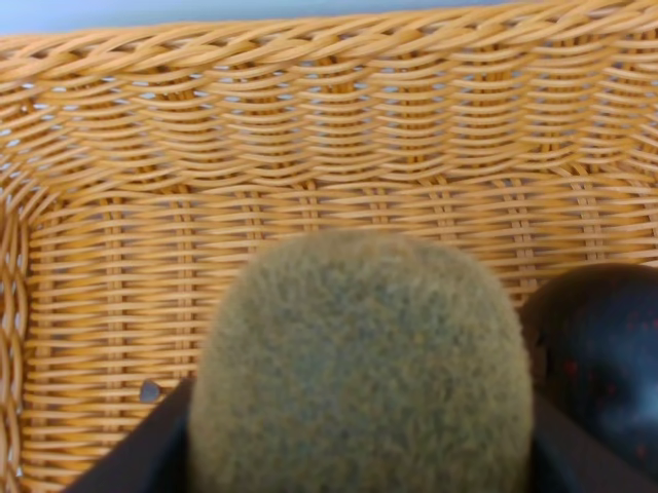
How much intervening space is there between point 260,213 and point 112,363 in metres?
0.074

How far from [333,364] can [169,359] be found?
0.490 feet

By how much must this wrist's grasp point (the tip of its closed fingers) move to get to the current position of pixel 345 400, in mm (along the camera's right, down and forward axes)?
(-2, -11, -37)

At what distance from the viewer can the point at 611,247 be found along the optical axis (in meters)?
0.221

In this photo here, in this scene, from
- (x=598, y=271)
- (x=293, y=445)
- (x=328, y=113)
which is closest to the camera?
(x=293, y=445)

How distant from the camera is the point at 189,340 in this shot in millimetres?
220

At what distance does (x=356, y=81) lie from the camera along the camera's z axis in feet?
0.624

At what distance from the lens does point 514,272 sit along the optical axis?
0.725ft

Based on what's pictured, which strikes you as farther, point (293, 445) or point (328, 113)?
point (328, 113)

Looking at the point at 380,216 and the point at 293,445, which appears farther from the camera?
the point at 380,216

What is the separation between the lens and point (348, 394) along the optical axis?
83 millimetres

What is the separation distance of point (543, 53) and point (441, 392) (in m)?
0.135

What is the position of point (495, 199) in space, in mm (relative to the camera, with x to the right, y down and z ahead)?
(61, -19, 226)

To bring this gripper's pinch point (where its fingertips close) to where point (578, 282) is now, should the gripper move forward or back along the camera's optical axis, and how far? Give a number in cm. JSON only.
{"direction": "forward", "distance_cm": 4.8}

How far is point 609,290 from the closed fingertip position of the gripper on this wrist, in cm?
8.1

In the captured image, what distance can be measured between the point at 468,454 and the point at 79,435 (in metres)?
0.061

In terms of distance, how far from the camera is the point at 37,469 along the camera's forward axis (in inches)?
3.47

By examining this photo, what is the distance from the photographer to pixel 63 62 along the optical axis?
18.2 centimetres

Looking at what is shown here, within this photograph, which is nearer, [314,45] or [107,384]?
[314,45]

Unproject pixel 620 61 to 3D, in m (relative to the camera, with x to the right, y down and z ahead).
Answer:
(0.088, -0.058, 0.189)

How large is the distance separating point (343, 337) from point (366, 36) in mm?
118

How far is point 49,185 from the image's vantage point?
22.7 cm

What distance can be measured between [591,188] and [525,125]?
1.48 inches

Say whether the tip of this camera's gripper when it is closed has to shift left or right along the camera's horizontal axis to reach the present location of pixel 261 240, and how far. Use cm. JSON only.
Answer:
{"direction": "left", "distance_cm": 2.9}

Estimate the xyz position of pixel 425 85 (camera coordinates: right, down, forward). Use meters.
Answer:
(0.030, -0.051, 0.191)

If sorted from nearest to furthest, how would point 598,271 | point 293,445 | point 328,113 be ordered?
1. point 293,445
2. point 598,271
3. point 328,113

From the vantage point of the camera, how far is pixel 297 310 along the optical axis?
0.086 metres
